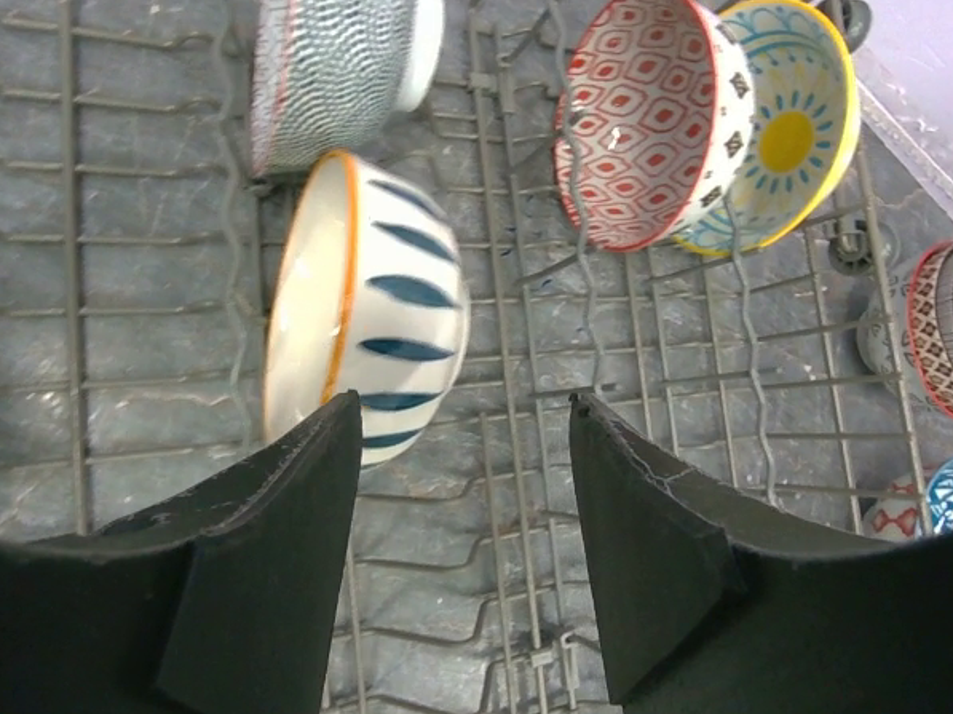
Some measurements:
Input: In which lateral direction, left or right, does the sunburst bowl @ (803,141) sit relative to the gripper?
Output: right
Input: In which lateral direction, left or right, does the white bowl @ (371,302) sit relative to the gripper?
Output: left
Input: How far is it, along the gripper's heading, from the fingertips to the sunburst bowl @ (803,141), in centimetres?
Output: 20.3 cm
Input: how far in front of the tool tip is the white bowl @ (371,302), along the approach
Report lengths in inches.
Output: 1.3 in
